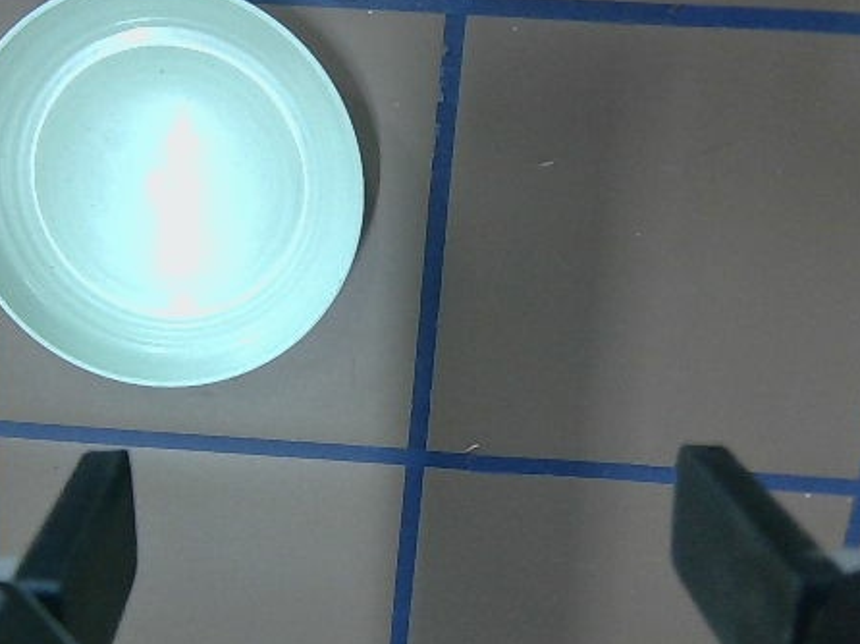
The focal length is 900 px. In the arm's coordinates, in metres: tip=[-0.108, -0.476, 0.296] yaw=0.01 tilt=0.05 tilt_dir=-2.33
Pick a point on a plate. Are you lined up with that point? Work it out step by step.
Plate: at (161, 187)
Spot straight below the gripper: (393, 183)
Gap right in the picture ≈ -0.115 m
Gap up in the picture ≈ 0.000 m
Picture right, in the arm's axes = (cos(yaw), sin(yaw)) = (cos(0.01), sin(0.01)) = (1.000, 0.010)
Picture up, in the arm's axes = (-sin(yaw), cos(yaw)) = (-0.010, 1.000)
Move = gap right × picture right + gap up × picture up = -0.115 × (1.000, 0.010) + 0.000 × (-0.010, 1.000) = (-0.115, -0.001) m
Target = tip + move = (-0.108, -0.476) + (-0.115, -0.001) = (-0.223, -0.477) m
Distance to move = √((-0.115)² + (-0.001)²) = 0.115 m
Lined up (within 0.02 m)? 0.115 ≥ 0.02, so no
